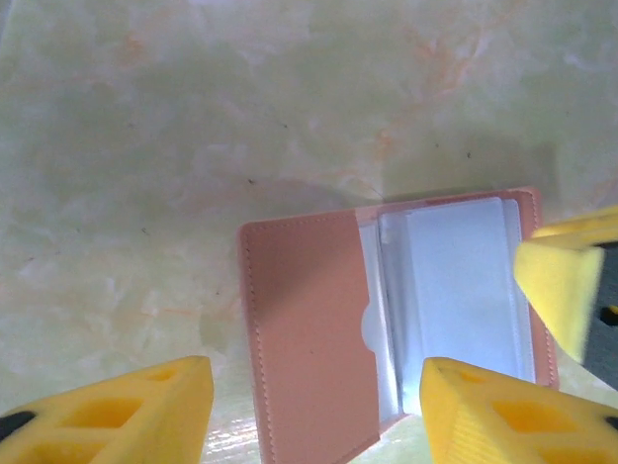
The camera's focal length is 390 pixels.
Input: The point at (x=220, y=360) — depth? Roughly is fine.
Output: 7 inches
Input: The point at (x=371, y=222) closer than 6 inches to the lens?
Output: No
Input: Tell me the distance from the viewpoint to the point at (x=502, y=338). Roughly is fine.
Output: 7 inches
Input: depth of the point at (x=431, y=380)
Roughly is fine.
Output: 3 inches
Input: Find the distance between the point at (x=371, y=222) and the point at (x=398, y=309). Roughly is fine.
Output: 2 inches
